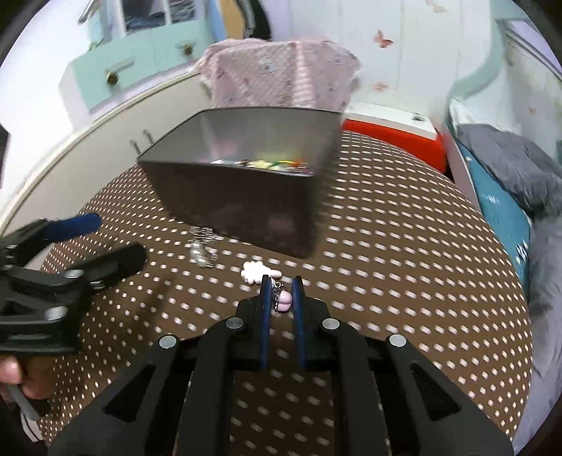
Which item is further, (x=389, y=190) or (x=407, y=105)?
(x=407, y=105)

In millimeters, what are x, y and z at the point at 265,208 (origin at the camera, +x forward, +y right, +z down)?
(120, -8, -11)

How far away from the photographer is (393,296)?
0.388 feet

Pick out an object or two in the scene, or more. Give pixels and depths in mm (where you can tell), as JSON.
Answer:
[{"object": "dark metal box", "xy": [246, 196], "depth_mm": 119}, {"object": "silver pearl bracelet", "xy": [202, 249]}]

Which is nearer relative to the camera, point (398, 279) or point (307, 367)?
point (307, 367)

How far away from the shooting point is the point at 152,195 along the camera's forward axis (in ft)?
0.698

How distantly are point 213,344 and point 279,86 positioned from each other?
3.033 ft

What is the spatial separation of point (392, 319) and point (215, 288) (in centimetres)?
11.3

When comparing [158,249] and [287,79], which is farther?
[287,79]

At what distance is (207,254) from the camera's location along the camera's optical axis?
15.2 centimetres

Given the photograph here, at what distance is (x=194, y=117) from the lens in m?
0.179

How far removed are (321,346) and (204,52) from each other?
1.160 m

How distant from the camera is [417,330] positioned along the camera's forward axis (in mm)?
101

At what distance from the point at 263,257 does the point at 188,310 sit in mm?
63

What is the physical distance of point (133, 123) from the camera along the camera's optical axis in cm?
59.1

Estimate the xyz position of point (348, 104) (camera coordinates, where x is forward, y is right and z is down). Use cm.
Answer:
(108.5, 40.2, -73.7)

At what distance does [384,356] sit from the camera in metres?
0.064

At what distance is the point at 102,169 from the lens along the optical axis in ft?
1.773
